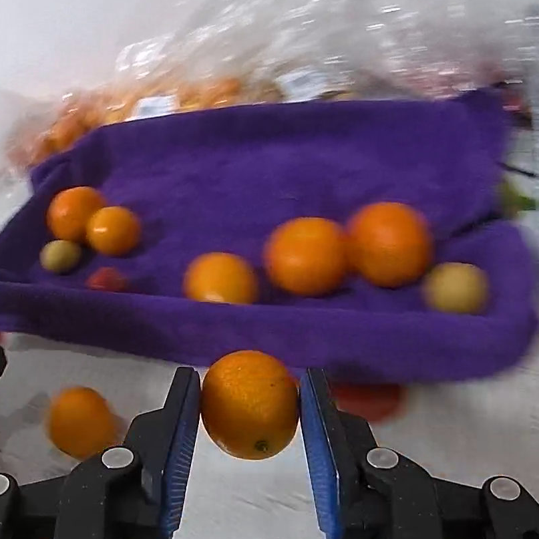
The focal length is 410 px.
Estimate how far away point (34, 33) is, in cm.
43.3
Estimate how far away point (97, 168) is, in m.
0.346
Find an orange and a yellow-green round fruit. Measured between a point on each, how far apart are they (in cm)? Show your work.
Orange: at (247, 392), depth ≈ 10.6 cm
Yellow-green round fruit: at (61, 256), depth ≈ 25.7 cm
Offset across the image ≈ 13.2 cm
Depth offset = 25.7 - 10.6 = 15.1 cm
Distance = √(offset across the image² + depth offset²) = √(13.2² + 15.1²) = 20.1 cm
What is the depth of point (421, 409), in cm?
15.7
